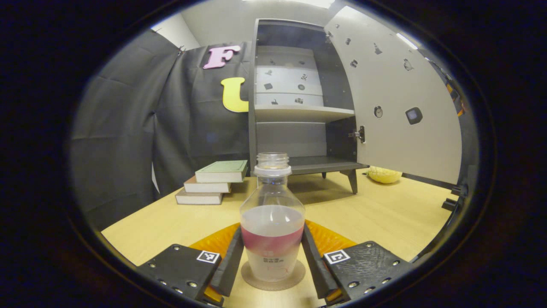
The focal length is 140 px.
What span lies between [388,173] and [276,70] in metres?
0.832

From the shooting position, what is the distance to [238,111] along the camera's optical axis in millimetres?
807

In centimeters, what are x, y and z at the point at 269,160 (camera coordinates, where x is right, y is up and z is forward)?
(-0.2, -0.3, 11.0)

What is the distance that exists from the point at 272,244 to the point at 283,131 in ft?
1.973

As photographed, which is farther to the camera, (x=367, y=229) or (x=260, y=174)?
(x=367, y=229)

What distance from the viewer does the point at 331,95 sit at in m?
0.566

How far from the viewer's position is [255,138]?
37.8 cm

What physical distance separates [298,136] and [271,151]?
0.512 ft

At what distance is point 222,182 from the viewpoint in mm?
437

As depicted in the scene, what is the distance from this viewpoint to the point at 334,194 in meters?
0.467

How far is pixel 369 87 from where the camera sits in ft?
0.993

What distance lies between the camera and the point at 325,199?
1.434 feet

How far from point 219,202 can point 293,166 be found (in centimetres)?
28.4

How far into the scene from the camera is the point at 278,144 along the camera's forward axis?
0.653 metres

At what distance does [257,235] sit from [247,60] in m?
1.206

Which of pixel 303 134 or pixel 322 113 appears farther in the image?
pixel 303 134

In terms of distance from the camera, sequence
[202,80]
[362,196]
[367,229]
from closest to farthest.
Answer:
1. [367,229]
2. [362,196]
3. [202,80]

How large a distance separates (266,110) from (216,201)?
37.2 cm

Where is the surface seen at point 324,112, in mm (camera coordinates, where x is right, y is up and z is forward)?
(171, 164, 403)

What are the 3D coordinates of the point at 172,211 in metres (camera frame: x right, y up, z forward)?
(-0.325, -0.202, 0.323)

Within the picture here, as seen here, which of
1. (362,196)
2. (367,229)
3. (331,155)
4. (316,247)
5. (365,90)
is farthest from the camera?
(331,155)

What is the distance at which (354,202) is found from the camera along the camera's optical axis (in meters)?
0.376

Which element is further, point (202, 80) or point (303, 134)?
point (202, 80)
